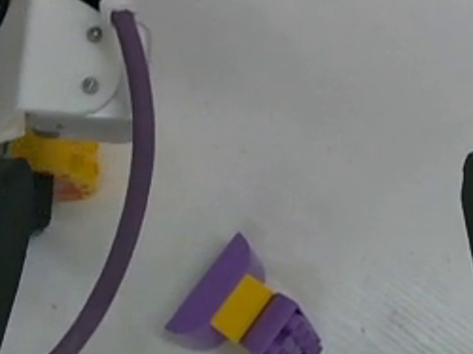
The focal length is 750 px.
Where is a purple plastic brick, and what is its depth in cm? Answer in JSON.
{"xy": [237, 262], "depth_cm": 39.9}
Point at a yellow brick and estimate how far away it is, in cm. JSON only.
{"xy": [245, 303], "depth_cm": 38.5}
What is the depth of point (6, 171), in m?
0.14
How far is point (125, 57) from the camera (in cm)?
26.6
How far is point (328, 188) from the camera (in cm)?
44.9
